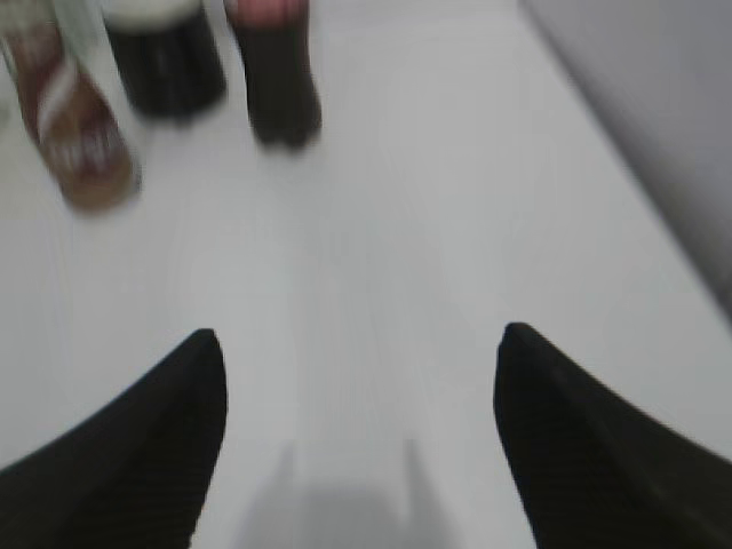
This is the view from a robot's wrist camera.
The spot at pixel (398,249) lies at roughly 45.5 cm from the camera.
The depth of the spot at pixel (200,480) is 10.6 cm.
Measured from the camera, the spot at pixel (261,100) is 50.1 cm away.
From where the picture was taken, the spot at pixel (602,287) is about 42.5 cm away.
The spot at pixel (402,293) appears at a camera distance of 42.7 cm.
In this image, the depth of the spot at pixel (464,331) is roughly 40.3 cm.
